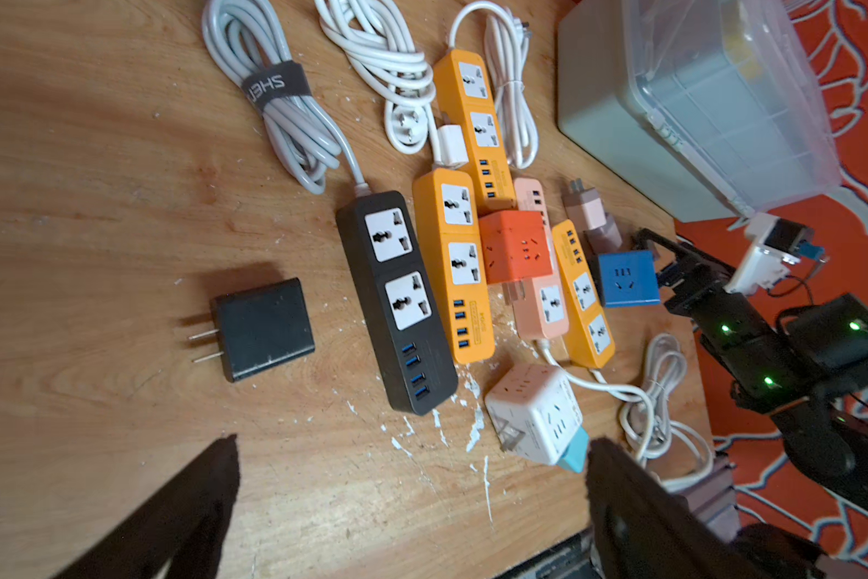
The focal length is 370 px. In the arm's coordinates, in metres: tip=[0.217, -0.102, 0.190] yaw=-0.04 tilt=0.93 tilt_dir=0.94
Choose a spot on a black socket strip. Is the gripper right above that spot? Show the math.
Black socket strip: at (394, 298)
Spot straight below the gripper: (240, 393)
Gap right in the image ≈ 0.093 m
Gap up in the image ≈ 0.059 m
Image right, in the arm's axes = (cos(yaw), sin(yaw)) = (cos(-0.04), sin(-0.04)) = (0.999, -0.040)
Image up, in the arm's axes = (-sin(yaw), cos(yaw)) = (0.040, 0.999)
Move = gap right × image right + gap up × image up = 0.093 × (0.999, -0.040) + 0.059 × (0.040, 0.999) = (0.095, 0.055) m
Target = tip + move = (0.217, -0.102) + (0.095, 0.055) = (0.312, -0.047) m
Distance to move = √(0.095² + 0.055²) = 0.110 m
Lined up (within 0.02 m)? 0.110 ≥ 0.02, so no
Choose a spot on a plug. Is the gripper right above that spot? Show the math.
Plug: at (263, 328)
Spot straight below the gripper: (240, 393)
Gap right in the image ≈ 0.004 m
Gap up in the image ≈ 0.036 m
Image right, in the arm's axes = (cos(yaw), sin(yaw)) = (cos(-0.04), sin(-0.04)) = (0.999, -0.040)
Image up, in the arm's axes = (-sin(yaw), cos(yaw)) = (0.040, 0.999)
Move = gap right × image right + gap up × image up = 0.004 × (0.999, -0.040) + 0.036 × (0.040, 0.999) = (0.005, 0.036) m
Target = tip + move = (0.217, -0.102) + (0.005, 0.036) = (0.222, -0.066) m
Distance to move = √(0.005² + 0.036²) = 0.036 m
Lined up (within 0.02 m)? 0.036 ≥ 0.02, so no
